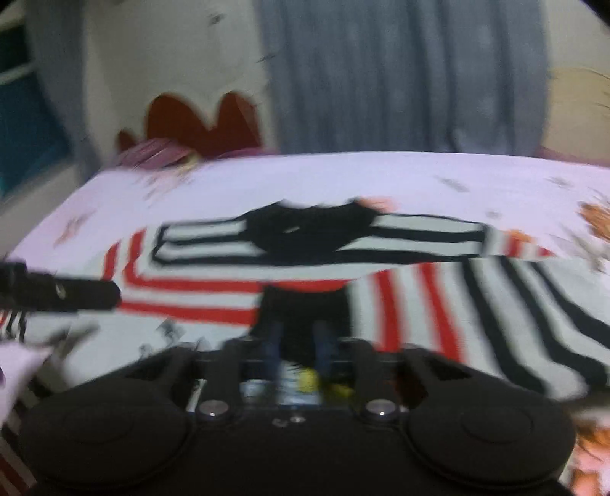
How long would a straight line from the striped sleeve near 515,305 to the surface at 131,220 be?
564 millimeters.
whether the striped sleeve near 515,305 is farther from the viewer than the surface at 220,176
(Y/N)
N.
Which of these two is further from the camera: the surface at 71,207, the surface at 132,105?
The surface at 132,105.
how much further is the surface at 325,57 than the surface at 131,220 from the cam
740 millimeters.
